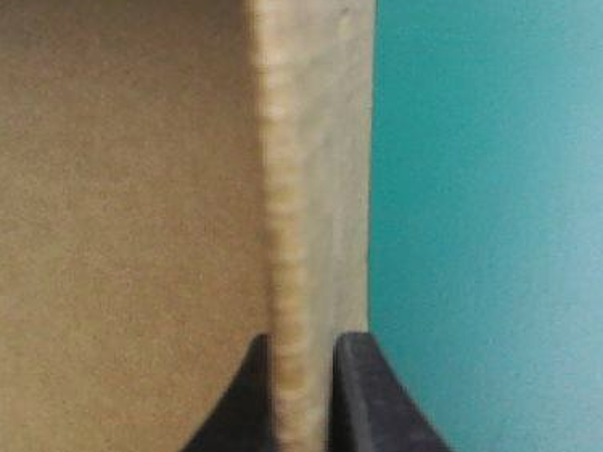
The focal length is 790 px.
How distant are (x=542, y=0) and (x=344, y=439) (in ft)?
1.599

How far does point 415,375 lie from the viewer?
1.331 feet

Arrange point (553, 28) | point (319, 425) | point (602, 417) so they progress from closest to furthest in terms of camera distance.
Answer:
1. point (319, 425)
2. point (602, 417)
3. point (553, 28)

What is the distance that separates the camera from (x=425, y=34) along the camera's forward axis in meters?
0.542

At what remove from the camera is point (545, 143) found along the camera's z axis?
45.9 centimetres

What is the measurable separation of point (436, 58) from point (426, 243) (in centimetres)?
14.7

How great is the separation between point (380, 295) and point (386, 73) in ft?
0.564

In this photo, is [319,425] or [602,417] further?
[602,417]

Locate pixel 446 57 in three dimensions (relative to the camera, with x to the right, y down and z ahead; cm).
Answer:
(9.7, -11.3, 52.4)

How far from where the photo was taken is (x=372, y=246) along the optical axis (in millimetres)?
456

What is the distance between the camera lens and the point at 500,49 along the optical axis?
20.15 inches

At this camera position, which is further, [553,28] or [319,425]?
[553,28]

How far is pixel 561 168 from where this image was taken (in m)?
0.447

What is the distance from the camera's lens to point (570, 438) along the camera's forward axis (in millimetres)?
367

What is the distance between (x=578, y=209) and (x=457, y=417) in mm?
132

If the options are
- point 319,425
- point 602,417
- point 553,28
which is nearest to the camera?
point 319,425

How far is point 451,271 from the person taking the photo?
17.00 inches

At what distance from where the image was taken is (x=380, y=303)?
43.5 cm

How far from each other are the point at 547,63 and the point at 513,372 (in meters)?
0.206

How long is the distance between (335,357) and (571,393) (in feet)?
0.984

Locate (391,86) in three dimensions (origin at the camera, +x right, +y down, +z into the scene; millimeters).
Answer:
(60, -93, 525)

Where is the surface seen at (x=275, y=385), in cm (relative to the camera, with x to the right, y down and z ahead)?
(-0.3, 1.8, 9.2)
